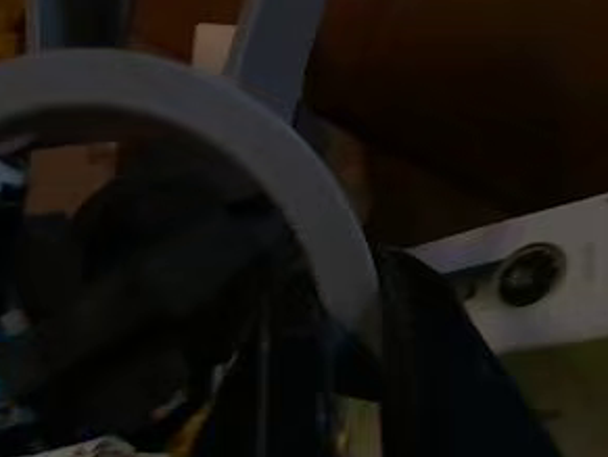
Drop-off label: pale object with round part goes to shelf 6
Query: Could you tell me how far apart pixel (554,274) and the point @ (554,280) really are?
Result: approximately 2mm
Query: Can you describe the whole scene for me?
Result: The view is dim and blurry, with a big grey curved band arching across the left side. Dark shapes and a jumble of small colourful bits sit beneath it, and a pale object with a dark round part is on the right. The background at the upper right is a deep brown.
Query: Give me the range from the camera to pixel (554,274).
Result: approximately 271mm
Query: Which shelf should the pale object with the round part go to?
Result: Shelf 6
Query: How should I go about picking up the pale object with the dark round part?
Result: Gently, by its edges, avoiding the round part.
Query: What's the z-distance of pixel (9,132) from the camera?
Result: approximately 101mm
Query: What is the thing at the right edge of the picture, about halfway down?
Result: It is a pale, flat-sided object with a dark round part on its face, though it's too blurry to say exactly what it is.
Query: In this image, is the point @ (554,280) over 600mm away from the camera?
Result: no
